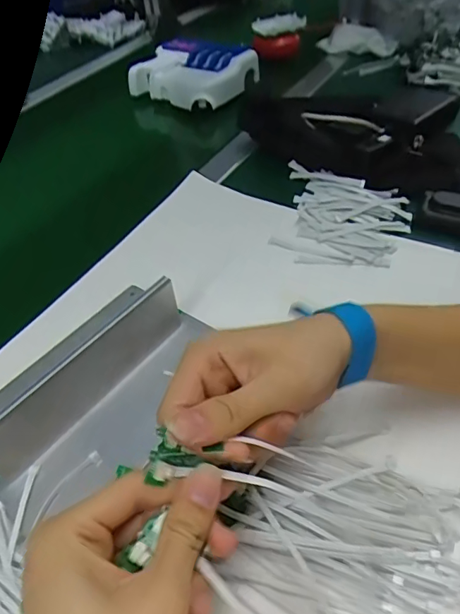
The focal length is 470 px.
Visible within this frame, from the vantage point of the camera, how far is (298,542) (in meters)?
0.270

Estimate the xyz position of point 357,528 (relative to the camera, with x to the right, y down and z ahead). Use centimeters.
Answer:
(7.6, 13.3, 28.0)

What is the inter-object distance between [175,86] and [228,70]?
0.085 meters

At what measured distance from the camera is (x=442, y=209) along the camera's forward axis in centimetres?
47.5

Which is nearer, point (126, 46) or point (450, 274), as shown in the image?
point (450, 274)

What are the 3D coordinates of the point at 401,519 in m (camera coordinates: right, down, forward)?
(0.105, 0.130, 0.285)

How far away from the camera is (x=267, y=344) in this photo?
0.259m

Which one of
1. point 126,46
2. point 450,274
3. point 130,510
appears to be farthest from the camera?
point 126,46

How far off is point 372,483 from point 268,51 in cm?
89.0

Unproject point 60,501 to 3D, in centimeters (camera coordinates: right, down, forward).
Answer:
(-11.3, 12.9, 31.2)

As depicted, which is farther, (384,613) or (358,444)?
(358,444)

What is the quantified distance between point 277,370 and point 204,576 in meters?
0.101

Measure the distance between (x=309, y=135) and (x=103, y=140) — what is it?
46.4 centimetres

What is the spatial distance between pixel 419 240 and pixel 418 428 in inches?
8.78

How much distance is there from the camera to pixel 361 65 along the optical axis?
0.880 meters

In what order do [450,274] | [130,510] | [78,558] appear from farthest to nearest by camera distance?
[450,274] > [130,510] > [78,558]

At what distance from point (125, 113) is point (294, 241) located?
1.637 feet

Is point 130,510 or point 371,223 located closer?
point 130,510

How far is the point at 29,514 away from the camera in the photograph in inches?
11.89

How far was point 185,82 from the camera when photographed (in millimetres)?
709

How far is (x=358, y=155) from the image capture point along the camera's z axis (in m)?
0.542

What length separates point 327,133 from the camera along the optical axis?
54.6 cm

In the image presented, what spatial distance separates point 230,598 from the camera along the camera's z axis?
0.216 meters
